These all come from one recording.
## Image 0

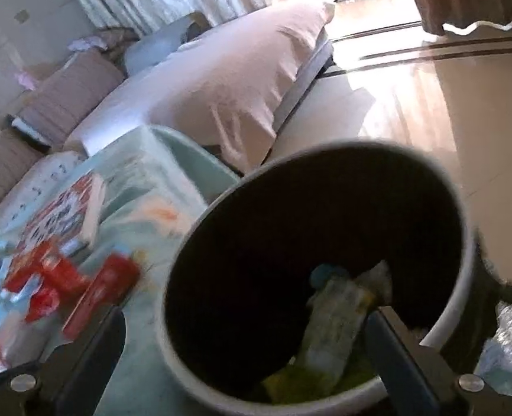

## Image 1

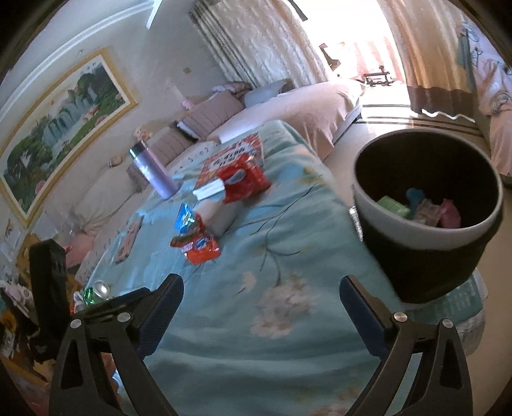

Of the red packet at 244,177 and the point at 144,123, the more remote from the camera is the point at 144,123.
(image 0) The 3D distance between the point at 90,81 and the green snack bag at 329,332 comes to 2131 mm.
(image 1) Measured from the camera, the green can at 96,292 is 312 mm away.
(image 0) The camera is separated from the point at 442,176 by 187 mm.
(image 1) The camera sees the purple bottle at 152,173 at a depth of 478 mm.
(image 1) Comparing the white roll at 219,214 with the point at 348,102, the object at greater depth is the point at 348,102.
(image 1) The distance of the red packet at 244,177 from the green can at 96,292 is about 419 mm.
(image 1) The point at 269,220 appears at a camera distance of 258 mm.
